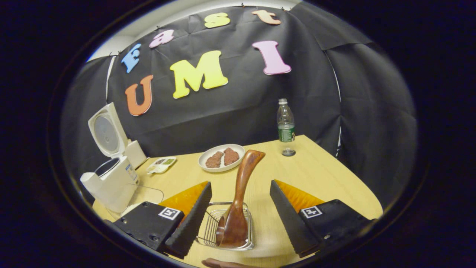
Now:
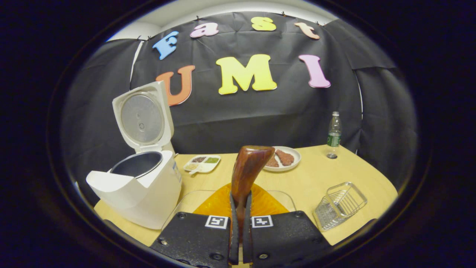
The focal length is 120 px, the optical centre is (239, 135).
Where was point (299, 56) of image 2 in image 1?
[253, 44]
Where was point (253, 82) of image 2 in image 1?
[203, 81]
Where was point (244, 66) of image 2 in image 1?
[195, 67]
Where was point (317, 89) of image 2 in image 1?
[275, 77]
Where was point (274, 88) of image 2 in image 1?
[225, 83]
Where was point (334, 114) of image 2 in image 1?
[280, 102]
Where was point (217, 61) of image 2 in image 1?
[171, 67]
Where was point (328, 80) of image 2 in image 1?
[287, 64]
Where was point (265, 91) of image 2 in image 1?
[216, 87]
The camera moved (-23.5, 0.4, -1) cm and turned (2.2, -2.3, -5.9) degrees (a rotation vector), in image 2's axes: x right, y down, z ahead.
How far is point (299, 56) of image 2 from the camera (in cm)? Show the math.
Same point in image 1: (253, 44)
Lens distortion: too large to triangulate
Depth: about 56.6 cm
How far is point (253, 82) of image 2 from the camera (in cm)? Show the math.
Same point in image 1: (203, 81)
Lens distortion: too large to triangulate
Depth: about 66.5 cm
